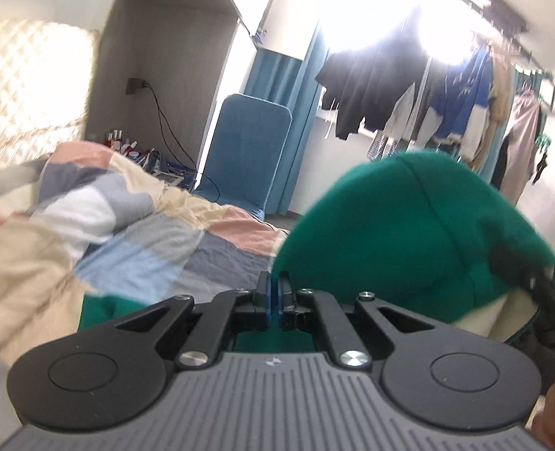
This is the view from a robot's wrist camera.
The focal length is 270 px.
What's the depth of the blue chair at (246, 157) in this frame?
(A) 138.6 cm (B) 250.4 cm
(A) 138.6 cm
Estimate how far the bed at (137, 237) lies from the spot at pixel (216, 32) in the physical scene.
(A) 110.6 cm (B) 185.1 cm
(A) 110.6 cm
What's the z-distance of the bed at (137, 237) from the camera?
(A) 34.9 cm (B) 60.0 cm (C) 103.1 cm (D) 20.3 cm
(B) 60.0 cm
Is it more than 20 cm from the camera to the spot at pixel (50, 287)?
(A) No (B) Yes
(B) Yes
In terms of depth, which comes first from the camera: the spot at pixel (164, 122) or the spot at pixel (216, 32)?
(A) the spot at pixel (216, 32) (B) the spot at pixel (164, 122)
(A) the spot at pixel (216, 32)
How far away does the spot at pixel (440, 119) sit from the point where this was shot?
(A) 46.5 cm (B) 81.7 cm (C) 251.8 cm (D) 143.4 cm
(D) 143.4 cm
